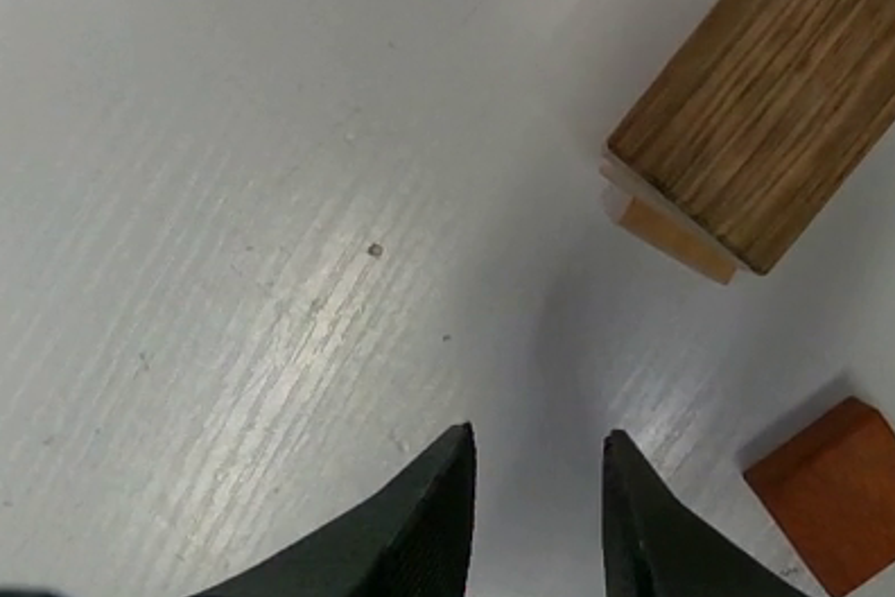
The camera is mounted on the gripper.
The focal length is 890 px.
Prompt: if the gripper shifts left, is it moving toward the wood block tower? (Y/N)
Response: N

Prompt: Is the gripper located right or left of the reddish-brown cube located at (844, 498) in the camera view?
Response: Left

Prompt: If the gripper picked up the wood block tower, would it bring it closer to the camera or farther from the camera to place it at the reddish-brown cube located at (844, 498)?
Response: Farther

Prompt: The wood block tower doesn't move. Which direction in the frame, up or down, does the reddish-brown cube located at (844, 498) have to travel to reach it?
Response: Up

